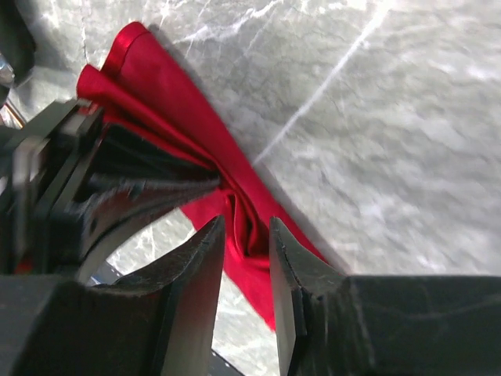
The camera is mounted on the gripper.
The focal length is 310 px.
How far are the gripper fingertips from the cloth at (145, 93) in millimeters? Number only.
121

